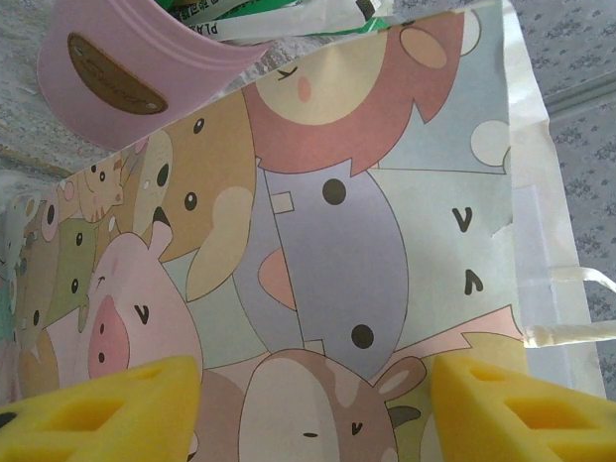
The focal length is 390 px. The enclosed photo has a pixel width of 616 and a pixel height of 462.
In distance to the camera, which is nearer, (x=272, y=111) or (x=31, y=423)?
(x=31, y=423)

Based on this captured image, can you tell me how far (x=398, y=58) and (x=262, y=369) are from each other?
3.64 inches

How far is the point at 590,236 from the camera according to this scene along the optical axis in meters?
0.740

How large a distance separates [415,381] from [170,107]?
21.1cm

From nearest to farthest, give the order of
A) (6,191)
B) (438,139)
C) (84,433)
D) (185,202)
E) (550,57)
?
(84,433)
(438,139)
(185,202)
(6,191)
(550,57)

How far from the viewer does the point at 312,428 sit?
0.341ft

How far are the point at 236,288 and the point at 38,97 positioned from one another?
9.77 inches

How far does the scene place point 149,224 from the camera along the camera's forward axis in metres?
0.141

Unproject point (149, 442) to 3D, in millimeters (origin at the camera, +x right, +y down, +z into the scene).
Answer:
(-28, 37, 67)

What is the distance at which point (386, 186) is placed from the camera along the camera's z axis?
10.1 centimetres

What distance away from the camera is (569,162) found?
79.5 cm

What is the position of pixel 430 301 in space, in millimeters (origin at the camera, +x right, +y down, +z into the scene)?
(30, 17, 95)

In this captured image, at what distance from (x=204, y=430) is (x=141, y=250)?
0.066m

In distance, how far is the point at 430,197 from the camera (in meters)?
0.097

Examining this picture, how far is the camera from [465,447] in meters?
0.074

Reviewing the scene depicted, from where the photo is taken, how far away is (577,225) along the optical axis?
29.94 inches

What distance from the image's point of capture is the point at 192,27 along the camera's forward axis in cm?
19.7

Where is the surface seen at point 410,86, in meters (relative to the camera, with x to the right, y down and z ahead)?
(0.026, -0.037, 0.099)

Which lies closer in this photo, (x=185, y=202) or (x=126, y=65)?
(x=185, y=202)

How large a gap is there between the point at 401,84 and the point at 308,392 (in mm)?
85

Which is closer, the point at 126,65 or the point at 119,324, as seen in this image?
the point at 119,324

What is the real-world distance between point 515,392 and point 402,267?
0.037 m

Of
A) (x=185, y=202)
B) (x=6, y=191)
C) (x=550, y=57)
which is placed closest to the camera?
(x=185, y=202)
